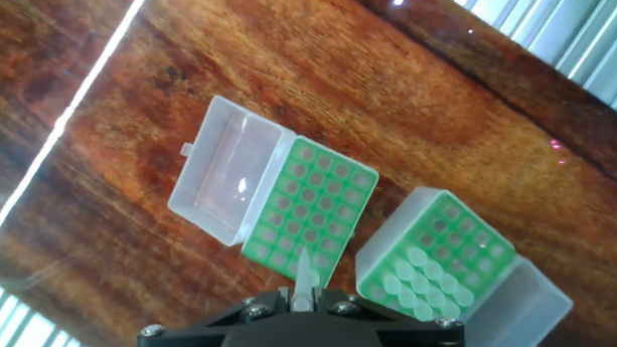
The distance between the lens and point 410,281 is 40.0 cm.
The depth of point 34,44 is 54.6 cm.
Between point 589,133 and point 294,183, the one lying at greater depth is point 589,133.
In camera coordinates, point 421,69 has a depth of 53.1 cm.
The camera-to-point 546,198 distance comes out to 53.3 cm.
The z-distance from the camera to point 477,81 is 52.9 cm.
